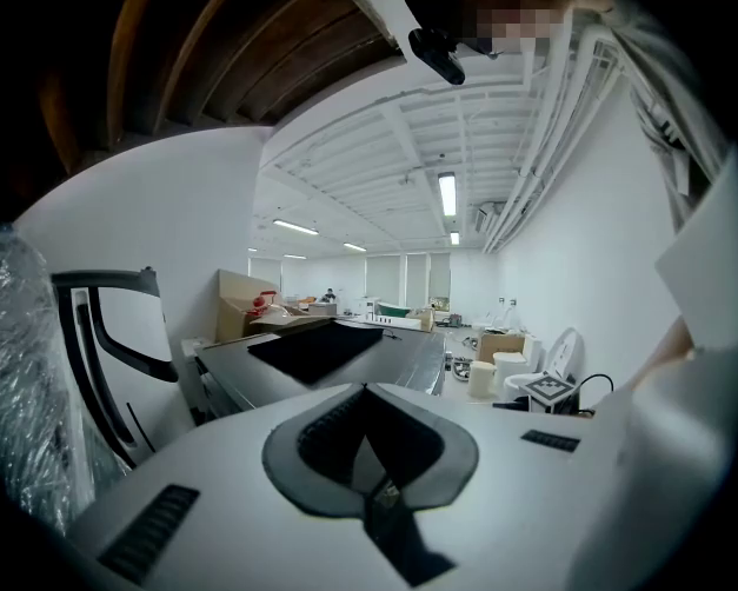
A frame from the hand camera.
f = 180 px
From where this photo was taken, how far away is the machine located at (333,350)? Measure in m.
0.439 m
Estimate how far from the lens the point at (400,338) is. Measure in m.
0.545 m
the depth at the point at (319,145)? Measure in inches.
64.1 in
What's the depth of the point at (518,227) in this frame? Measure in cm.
283.3 cm
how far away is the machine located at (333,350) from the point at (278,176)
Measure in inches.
101.7 in
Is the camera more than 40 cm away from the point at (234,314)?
Yes
